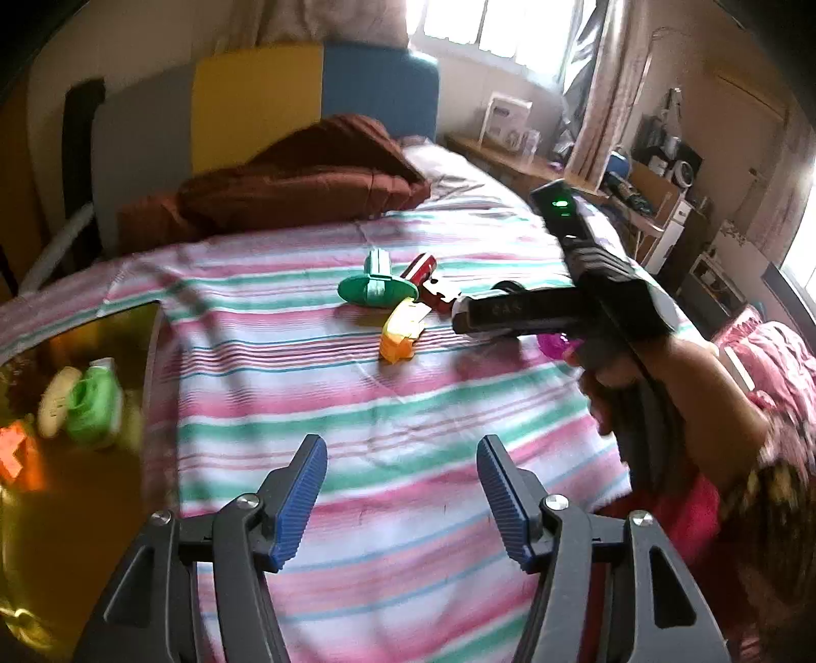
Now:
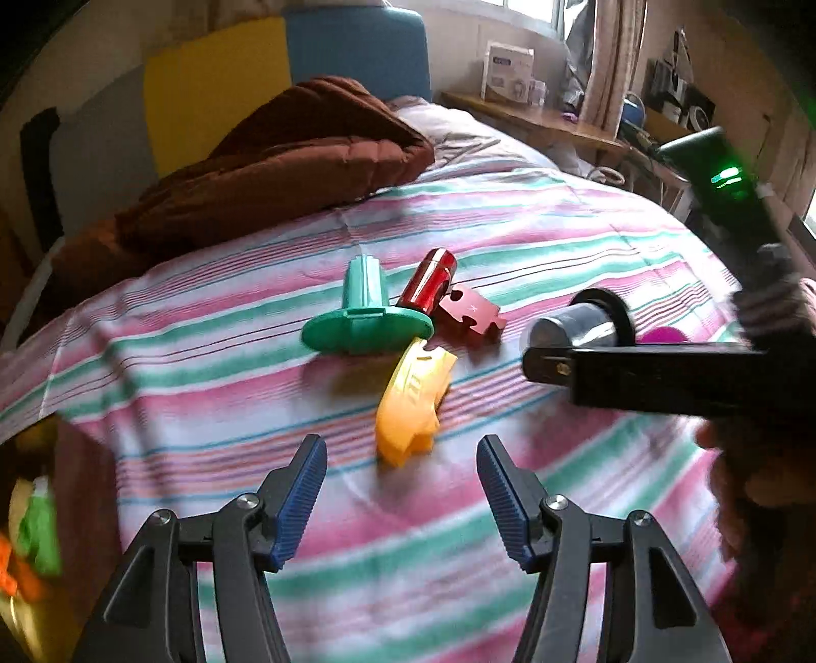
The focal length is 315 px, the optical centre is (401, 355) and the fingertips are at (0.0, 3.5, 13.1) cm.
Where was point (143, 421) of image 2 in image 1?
[213, 327]
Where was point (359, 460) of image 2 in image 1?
[367, 358]
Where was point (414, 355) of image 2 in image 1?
[407, 304]
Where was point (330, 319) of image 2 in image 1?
[357, 279]
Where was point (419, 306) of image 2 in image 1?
[411, 282]
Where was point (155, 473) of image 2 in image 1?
[223, 356]
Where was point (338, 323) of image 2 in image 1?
[362, 282]
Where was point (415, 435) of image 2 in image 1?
[404, 338]
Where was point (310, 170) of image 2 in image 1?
[342, 190]
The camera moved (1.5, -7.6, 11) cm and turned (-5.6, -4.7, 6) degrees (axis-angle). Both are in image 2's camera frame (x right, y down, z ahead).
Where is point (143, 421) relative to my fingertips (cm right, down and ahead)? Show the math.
Same point in image 1: (213, 327)
Lens distortion: too large to triangulate
Depth ≈ 14.7 cm
Right of the camera ≈ -16.5 cm
Down from the camera ≈ 4.2 cm
Offset = (right, down, depth) − fingertips = (-16.5, 4.2, 14.7) − (0.0, 3.5, 13.1) = (-16.5, 0.7, 1.6) cm
Between the fingers? no
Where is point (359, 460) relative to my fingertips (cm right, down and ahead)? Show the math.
Same point in image 1: (367, 358)
Lens distortion: small
Without the rotation = (367, 358) rotated by (5.6, 4.7, -6) degrees = (392, 329)
Disparity in y = 329 − 460 = -131 px
Pixels from centre = 329 − 355 = -26 px
Depth = (focal length × move down − pixels from centre × move ahead) ÷ disparity = (315 × (-7.6) − (-26) × 11) ÷ (-131) = (-2394 − (-286)) ÷ (-131) = -2108 ÷ (-131) = 16.1 cm
Right of the camera ≈ -2.2 cm
Down from the camera ≈ 5.6 cm
Offset = (right, down, depth) − fingertips = (-2.2, 5.6, 16.1) − (0.0, 3.5, 13.1) = (-2.2, 2.1, 3.0) cm
Between the fingers? no
